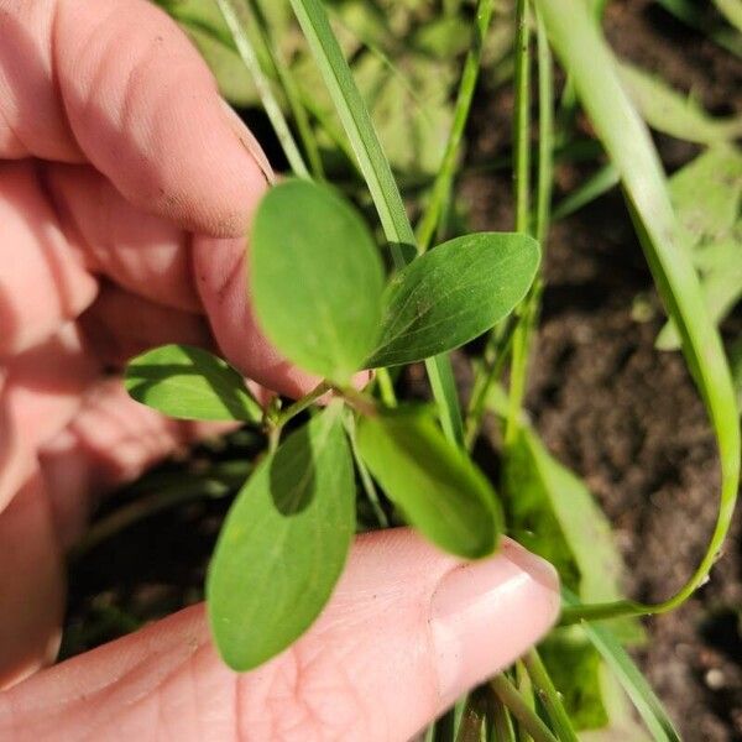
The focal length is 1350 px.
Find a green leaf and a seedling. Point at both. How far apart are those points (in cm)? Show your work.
Green leaf: pixel (575, 559), depth ~ 21.4 cm
Seedling: pixel (315, 455), depth ~ 14.1 cm
Offset across the image ~ 4.3 cm
Depth offset = 21.4 - 14.1 = 7.3 cm
Straight-line distance = sqrt(offset across the image**2 + depth offset**2) = sqrt(4.3**2 + 7.3**2) = 8.5 cm
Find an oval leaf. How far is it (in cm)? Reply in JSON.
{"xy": [283, 544], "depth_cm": 13.7}
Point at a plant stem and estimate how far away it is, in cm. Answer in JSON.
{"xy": [544, 134], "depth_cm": 19.5}
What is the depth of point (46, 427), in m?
0.238
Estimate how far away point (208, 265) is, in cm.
19.4
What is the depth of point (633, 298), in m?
0.243
